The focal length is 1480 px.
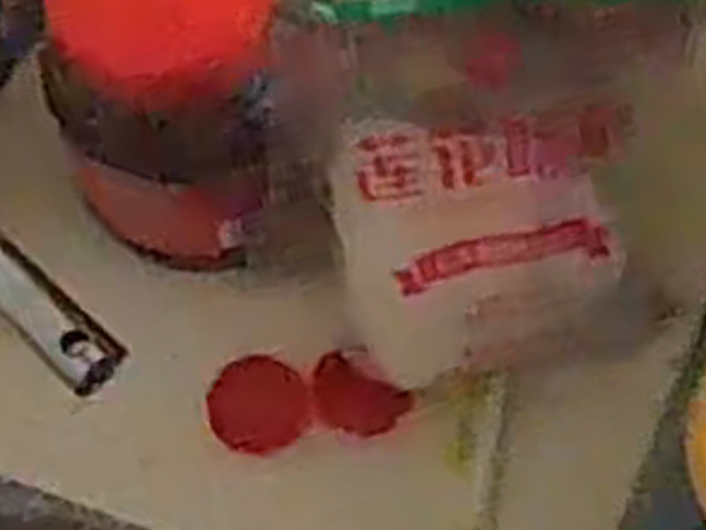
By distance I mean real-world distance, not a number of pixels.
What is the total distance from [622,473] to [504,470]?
0.048 metres

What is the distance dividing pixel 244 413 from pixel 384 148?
0.434 feet

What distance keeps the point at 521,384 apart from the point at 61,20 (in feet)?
0.740

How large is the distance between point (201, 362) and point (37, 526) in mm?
91

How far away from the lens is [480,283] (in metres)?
0.586

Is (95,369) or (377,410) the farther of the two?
(377,410)

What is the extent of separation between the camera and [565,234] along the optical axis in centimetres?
57.4

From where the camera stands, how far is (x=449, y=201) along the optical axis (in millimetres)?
569

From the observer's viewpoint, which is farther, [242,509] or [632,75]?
[242,509]

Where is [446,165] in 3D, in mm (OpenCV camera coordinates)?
(36, -38, 559)

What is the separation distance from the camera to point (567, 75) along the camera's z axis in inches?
21.48

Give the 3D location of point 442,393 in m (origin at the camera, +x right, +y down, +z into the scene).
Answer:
(0.036, 0.052, 0.599)

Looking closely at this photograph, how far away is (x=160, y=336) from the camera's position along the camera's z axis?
61.1cm

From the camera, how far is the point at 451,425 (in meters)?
0.600

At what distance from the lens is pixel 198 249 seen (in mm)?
600

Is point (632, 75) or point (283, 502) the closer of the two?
point (632, 75)

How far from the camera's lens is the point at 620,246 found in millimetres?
575

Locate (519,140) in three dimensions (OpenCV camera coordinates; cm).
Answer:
(6.3, -4.7, 55.7)

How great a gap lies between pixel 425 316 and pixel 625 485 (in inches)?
4.14

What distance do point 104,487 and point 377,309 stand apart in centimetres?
13.4

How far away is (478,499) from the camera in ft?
1.966
